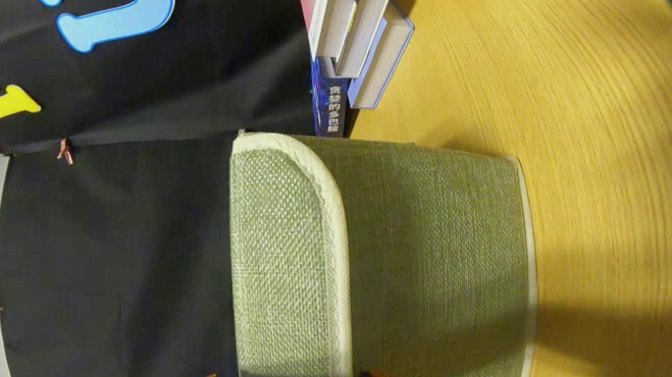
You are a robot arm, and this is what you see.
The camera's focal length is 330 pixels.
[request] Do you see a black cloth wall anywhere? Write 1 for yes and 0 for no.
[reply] 1
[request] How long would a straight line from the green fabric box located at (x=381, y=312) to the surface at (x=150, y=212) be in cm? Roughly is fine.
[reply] 103
